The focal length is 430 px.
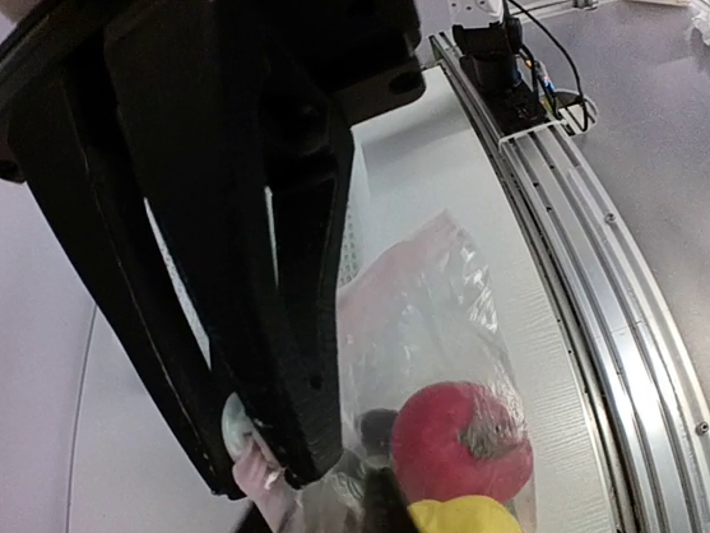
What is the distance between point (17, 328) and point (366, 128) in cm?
65.9

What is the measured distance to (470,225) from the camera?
50.7 cm

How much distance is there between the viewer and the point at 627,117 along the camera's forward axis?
1.600 ft

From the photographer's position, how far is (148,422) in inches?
20.57

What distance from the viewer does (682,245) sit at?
383 millimetres

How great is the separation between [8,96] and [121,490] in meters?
0.596

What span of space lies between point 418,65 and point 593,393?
0.378 metres

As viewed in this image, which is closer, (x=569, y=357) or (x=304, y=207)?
(x=304, y=207)

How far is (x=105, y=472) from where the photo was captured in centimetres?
50.3

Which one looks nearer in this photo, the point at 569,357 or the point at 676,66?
the point at 569,357

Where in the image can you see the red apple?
(460,440)

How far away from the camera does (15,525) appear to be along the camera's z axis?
0.412 m

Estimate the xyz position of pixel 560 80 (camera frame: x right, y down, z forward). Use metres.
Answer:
(0.312, -0.276, 0.563)

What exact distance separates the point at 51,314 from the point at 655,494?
0.873 m

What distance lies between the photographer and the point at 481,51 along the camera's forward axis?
0.495 meters

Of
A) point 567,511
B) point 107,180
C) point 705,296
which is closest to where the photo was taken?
point 107,180

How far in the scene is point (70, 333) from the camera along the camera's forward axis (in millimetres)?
655

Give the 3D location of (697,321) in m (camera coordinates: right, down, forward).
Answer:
(0.346, 0.055, 0.340)
